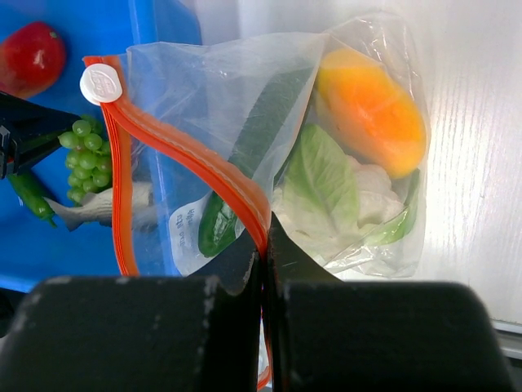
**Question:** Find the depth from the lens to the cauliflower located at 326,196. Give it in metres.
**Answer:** 0.282 metres

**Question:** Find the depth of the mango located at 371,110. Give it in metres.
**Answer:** 0.277 metres

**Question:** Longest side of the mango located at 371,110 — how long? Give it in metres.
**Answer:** 0.128 metres

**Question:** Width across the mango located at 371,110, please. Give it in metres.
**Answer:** 0.070 metres

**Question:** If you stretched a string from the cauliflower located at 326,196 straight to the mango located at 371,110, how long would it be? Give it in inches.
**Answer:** 3.3 inches

